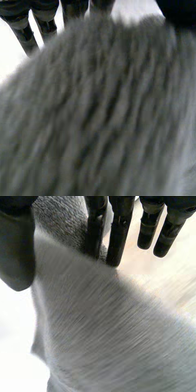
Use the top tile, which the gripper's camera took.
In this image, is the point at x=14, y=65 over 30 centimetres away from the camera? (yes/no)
Yes
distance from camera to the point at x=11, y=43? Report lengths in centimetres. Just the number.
86.4
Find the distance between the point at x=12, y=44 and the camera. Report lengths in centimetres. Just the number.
86.0
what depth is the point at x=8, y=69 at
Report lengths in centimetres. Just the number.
78.8
